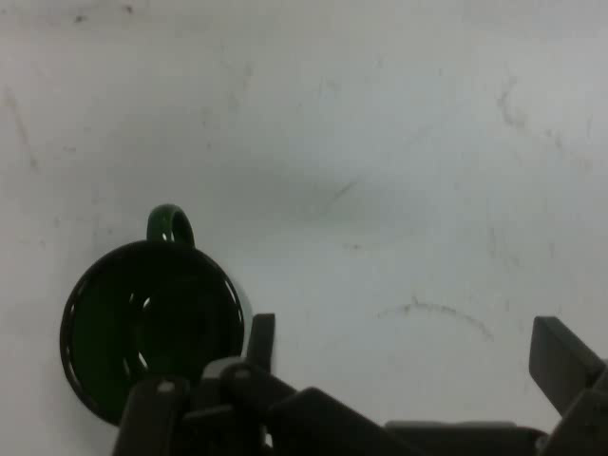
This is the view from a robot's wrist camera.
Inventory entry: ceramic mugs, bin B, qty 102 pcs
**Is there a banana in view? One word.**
No

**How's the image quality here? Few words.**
Dim and a bit soft

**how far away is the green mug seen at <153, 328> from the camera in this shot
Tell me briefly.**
Roughly 35.1 centimetres.

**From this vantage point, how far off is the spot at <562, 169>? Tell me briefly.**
Roughly 36.4 centimetres.

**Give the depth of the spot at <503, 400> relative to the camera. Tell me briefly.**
Roughly 34.8 centimetres.

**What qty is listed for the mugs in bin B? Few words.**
102 pcs

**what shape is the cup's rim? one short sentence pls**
The rim is round.

